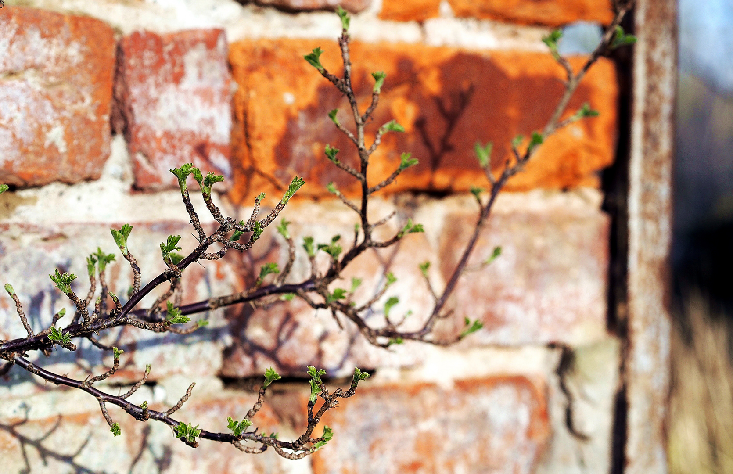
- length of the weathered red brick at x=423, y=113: 25.0 cm
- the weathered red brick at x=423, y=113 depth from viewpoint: 44.9 cm
